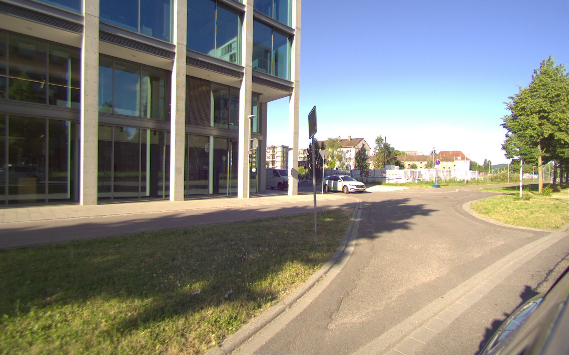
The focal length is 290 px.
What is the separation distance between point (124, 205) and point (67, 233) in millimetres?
4994

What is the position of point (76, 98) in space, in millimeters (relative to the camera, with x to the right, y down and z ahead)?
(-10098, -3578, 14506)

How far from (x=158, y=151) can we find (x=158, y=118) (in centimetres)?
229

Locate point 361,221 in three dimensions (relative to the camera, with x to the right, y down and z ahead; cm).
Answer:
(258, 145, 941)

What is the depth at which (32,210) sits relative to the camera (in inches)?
400

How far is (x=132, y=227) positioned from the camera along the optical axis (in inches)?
320

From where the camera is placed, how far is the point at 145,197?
54.6ft

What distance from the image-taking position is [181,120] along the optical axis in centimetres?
1455

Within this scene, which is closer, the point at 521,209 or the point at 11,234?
the point at 11,234

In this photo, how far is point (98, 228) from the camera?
7844mm

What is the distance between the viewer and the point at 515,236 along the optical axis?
7503 millimetres

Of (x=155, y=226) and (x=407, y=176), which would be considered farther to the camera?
(x=407, y=176)

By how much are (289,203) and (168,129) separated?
7692 mm

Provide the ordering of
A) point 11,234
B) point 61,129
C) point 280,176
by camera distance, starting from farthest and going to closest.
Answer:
point 280,176 → point 61,129 → point 11,234

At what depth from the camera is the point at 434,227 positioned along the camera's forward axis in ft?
28.2

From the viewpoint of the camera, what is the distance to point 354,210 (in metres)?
12.8

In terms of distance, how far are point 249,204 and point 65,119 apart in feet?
29.2

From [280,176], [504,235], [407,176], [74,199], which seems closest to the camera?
[504,235]

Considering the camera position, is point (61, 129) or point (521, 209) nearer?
point (521, 209)

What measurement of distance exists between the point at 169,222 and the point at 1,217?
186 inches

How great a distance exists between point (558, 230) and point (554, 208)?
18.2 ft

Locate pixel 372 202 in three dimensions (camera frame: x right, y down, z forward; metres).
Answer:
(5.22, 1.53, 16.63)

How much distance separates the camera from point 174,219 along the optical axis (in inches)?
373
